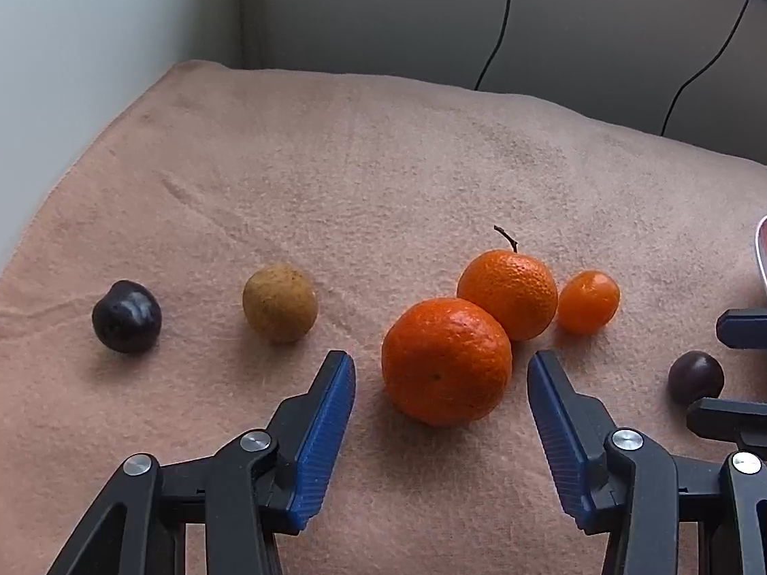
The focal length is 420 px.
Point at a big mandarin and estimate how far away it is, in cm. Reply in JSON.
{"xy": [447, 370], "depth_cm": 11.5}
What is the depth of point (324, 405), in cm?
9.1
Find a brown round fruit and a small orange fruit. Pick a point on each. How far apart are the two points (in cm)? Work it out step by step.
Brown round fruit: at (280, 302), depth ≈ 13.0 cm
Small orange fruit: at (588, 302), depth ≈ 15.8 cm
Offset in the image plane ≈ 11.1 cm
Depth offset = 15.8 - 13.0 = 2.8 cm
Straight-line distance = sqrt(offset in the image plane^2 + depth offset^2) = sqrt(11.1^2 + 2.8^2) = 11.4 cm
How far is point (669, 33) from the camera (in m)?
0.366
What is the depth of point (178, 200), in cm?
17.4
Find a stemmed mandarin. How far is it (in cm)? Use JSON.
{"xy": [508, 294], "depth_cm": 14.1}
